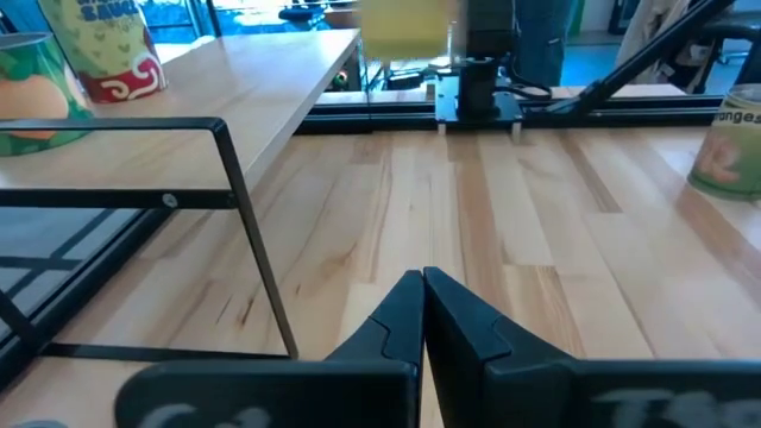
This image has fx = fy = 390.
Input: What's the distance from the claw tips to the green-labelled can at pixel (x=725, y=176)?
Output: 43.8 centimeters.
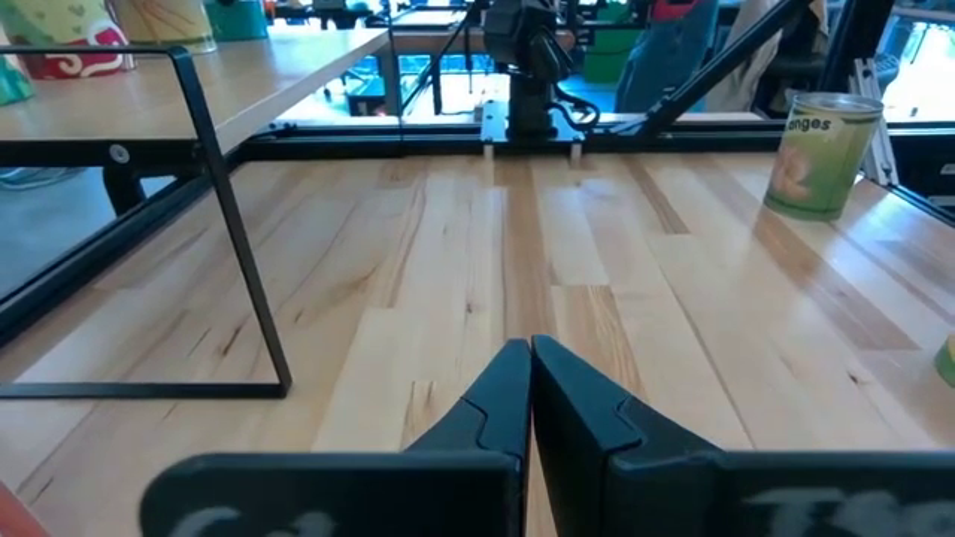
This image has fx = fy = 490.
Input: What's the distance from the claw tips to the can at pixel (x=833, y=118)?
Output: 42.4 centimeters.
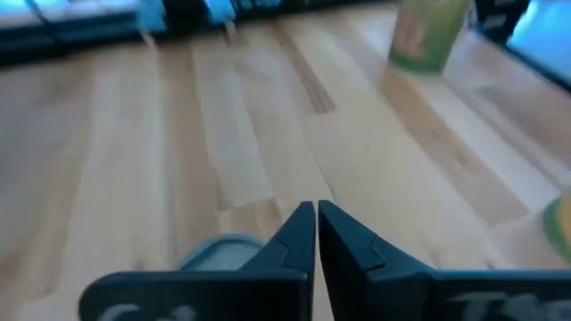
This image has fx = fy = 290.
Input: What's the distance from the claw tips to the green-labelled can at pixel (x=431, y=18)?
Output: 26.4 centimeters.
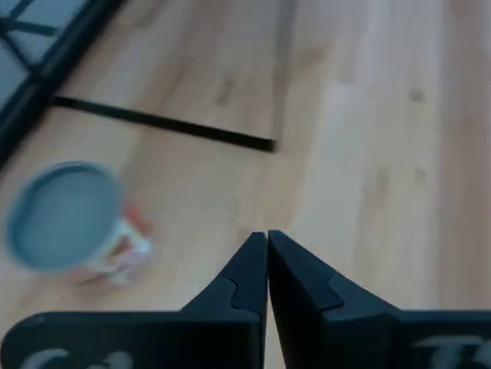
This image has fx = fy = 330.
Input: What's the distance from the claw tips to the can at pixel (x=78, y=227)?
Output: 12.0 centimeters.
